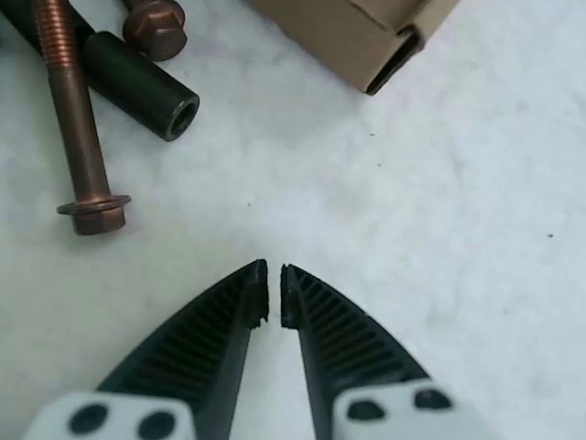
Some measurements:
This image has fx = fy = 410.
Nearer to camera: the spot at 310,192, or the sleeve at 142,87?
Answer: the sleeve at 142,87
What depth does the camera see the spot at 438,132 at?
Answer: 6.5 in
how far away is the bolt at 78,119 from the camera in this shot
Answer: 5.0 in
Depth of the spot at 60,142 from the viewer?
Answer: 5.8 in
